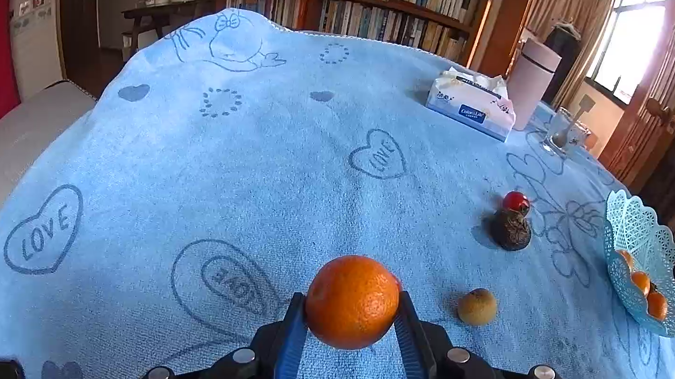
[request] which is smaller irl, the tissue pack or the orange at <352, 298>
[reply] orange
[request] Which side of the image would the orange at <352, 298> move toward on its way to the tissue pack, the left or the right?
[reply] right
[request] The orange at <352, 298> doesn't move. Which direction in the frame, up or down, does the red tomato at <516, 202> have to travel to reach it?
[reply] down
